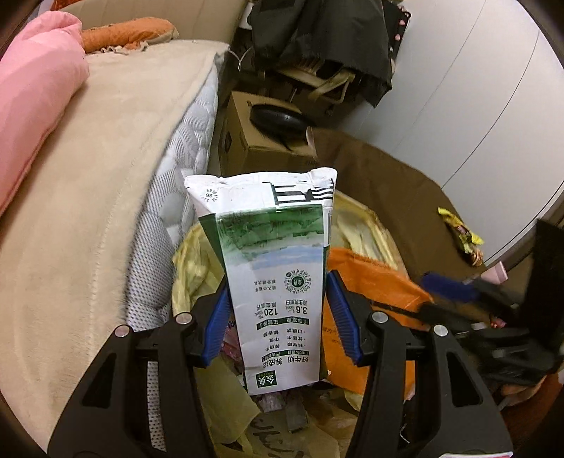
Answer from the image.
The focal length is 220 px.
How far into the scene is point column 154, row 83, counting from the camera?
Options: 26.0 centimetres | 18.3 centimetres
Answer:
26.0 centimetres
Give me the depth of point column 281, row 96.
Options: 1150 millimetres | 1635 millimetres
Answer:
1150 millimetres
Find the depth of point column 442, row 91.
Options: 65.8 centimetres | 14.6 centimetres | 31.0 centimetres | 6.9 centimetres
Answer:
65.8 centimetres
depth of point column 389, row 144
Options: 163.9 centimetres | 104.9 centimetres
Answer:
104.9 centimetres
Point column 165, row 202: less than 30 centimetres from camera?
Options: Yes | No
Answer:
Yes
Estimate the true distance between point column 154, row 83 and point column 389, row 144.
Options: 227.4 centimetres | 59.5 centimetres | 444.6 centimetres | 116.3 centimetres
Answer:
116.3 centimetres
